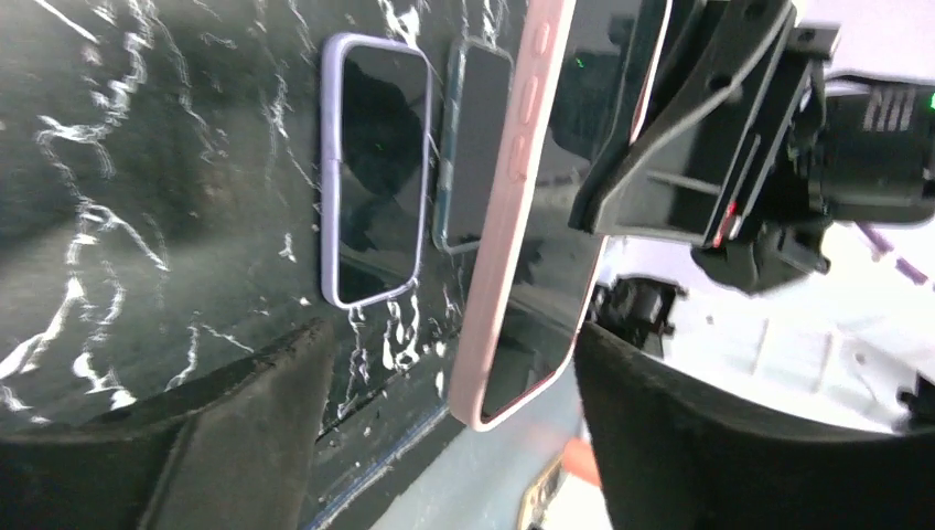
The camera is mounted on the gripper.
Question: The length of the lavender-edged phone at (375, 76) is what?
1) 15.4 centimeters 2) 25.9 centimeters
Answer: 1

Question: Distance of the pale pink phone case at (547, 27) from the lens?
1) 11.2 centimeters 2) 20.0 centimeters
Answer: 1

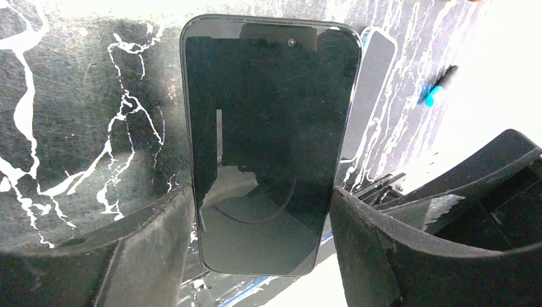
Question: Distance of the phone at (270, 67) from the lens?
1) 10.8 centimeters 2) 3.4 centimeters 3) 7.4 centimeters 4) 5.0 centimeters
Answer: 1

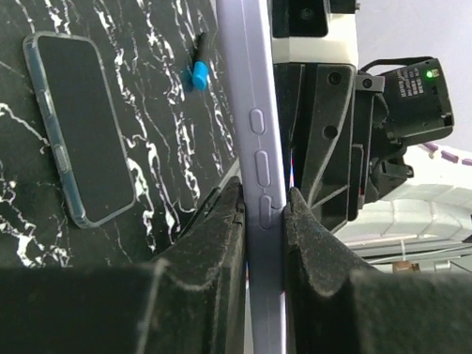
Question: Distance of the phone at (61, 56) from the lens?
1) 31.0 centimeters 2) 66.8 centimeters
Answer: 1

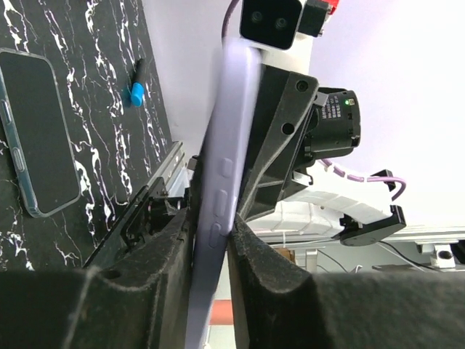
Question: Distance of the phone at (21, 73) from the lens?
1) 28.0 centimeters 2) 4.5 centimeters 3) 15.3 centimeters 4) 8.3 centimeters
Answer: 1

